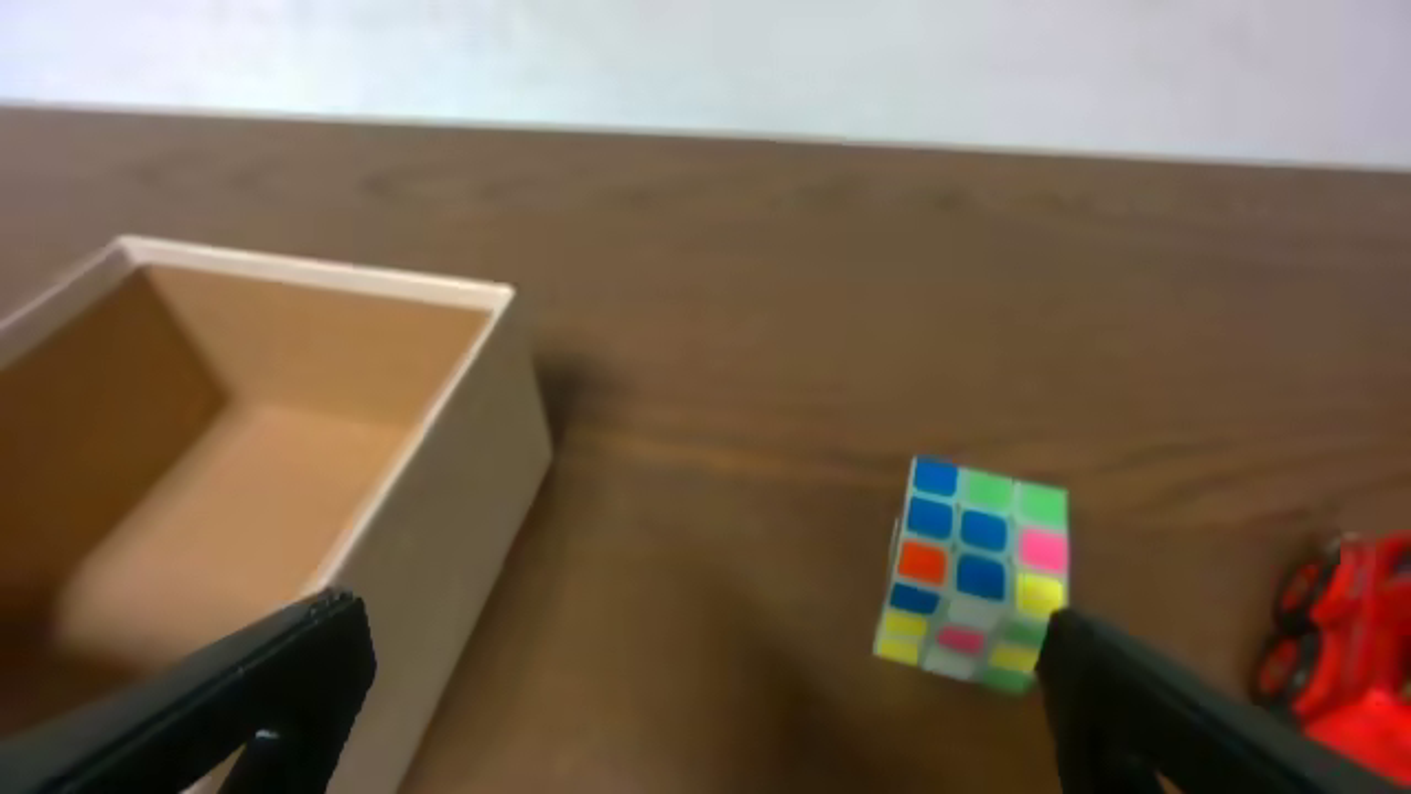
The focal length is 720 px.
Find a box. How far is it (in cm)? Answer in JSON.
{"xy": [276, 433], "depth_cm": 35.8}
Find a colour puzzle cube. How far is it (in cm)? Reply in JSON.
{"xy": [977, 587], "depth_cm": 23.5}
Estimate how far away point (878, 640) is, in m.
0.270
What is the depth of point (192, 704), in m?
0.068
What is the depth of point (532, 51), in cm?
55.0
